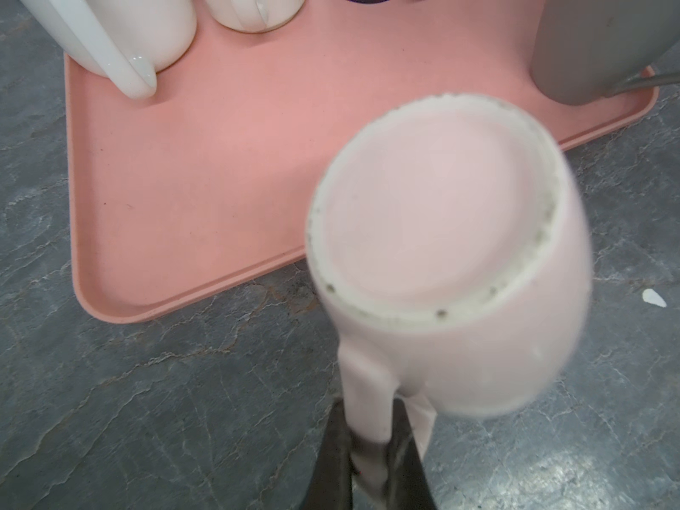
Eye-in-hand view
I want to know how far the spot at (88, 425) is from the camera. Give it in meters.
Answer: about 0.160 meters
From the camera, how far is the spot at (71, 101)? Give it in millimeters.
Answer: about 214 millimeters
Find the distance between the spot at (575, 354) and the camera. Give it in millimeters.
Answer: about 139 millimeters
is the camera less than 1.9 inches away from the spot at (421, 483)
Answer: no
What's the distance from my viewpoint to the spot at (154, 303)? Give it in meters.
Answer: about 0.172 meters
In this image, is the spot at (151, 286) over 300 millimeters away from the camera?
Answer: no
